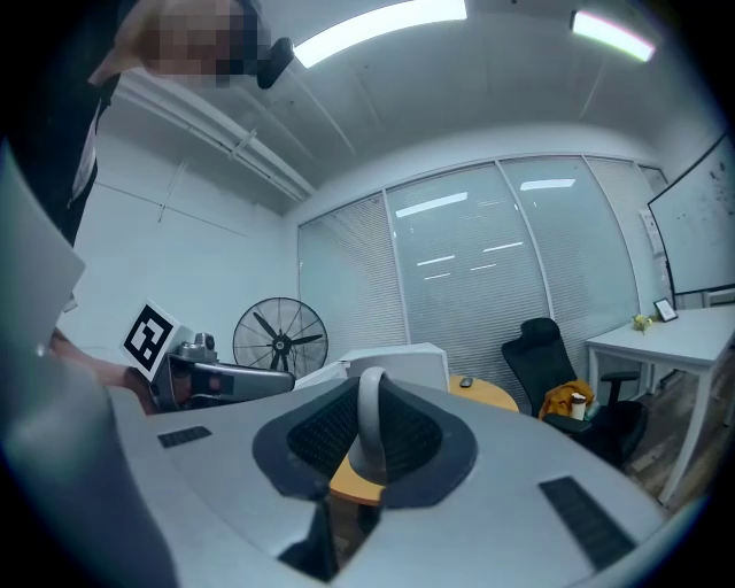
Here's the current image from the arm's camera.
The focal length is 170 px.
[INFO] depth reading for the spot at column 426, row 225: 4.4 feet.
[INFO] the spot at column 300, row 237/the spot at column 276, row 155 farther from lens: The spot at column 300, row 237.
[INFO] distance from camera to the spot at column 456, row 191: 4.2 feet.
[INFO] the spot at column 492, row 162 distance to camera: 3.8 feet.
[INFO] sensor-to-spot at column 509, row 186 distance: 3.6 feet.
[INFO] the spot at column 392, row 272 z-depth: 4.6 feet.
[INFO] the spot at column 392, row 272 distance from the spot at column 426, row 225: 1.6 feet.
